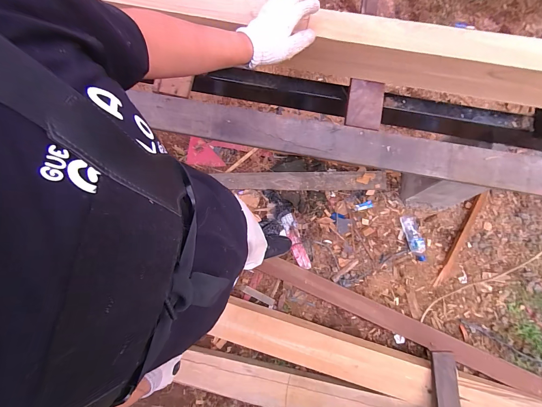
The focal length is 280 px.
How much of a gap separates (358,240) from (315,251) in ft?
0.760

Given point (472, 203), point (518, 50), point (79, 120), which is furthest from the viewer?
point (472, 203)

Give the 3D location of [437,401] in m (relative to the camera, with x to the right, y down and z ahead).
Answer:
(0.696, 0.827, 1.170)

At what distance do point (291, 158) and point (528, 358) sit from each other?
1480 millimetres

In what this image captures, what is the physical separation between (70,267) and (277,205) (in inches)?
49.35

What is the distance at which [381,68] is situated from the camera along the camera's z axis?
66.8 centimetres

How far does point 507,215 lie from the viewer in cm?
147.6

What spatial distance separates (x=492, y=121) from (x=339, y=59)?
50.9 centimetres

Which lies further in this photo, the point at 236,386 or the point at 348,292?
the point at 348,292

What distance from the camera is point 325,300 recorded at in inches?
53.24

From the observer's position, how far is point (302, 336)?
119.0 cm

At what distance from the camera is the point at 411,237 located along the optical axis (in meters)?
1.390

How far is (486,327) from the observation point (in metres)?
1.371

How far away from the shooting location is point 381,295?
54.30 inches

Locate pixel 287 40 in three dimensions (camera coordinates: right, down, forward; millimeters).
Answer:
(31, -310, 532)

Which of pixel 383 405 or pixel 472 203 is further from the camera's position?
pixel 472 203

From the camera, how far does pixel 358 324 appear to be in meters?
1.342

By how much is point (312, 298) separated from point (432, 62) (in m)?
1.081

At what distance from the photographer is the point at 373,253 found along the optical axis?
1402mm

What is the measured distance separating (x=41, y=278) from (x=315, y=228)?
1.291m

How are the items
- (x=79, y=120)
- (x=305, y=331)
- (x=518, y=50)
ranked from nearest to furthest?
(x=79, y=120)
(x=518, y=50)
(x=305, y=331)

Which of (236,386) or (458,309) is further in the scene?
(458,309)

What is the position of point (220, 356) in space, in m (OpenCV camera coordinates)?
(-0.234, 0.707, 1.292)
